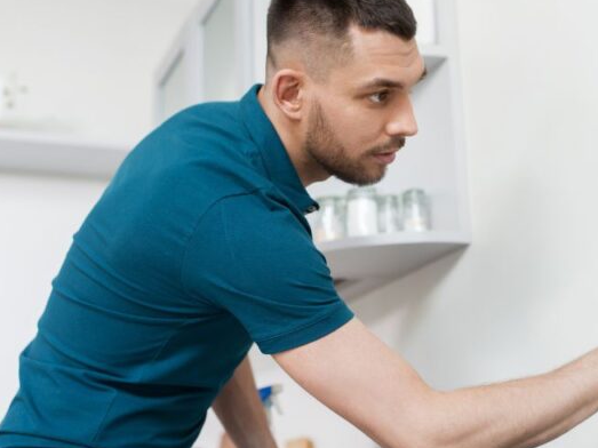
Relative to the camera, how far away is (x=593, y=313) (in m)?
1.38

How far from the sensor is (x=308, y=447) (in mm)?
2293

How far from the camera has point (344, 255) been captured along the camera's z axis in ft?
5.86

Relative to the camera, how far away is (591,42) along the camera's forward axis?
56.7 inches

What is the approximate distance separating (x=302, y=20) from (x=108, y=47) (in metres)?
1.86

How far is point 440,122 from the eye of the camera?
1853 millimetres

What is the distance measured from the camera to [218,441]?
2859 mm

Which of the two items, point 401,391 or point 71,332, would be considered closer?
point 401,391

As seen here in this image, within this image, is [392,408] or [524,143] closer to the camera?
[392,408]

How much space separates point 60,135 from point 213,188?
65.0 inches

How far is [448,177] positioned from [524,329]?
0.36 m

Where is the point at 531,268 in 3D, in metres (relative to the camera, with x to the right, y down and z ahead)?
(0.35, 0.07, 1.55)

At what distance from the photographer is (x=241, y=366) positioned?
5.51 feet

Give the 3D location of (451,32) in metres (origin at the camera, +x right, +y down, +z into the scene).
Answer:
(0.27, -0.34, 1.85)

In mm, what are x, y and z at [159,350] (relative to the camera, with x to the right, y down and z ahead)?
(-160, 145, 1227)

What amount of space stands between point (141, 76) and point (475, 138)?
1.54 metres

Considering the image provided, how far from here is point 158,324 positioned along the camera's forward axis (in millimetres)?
1210

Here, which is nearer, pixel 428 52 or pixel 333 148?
pixel 333 148

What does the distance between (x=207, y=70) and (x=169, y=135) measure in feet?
3.87

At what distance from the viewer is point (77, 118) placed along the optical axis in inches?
118

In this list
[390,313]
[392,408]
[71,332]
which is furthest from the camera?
[390,313]

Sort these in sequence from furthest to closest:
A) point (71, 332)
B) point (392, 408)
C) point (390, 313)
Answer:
point (390, 313) → point (71, 332) → point (392, 408)

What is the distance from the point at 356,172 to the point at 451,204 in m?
0.51
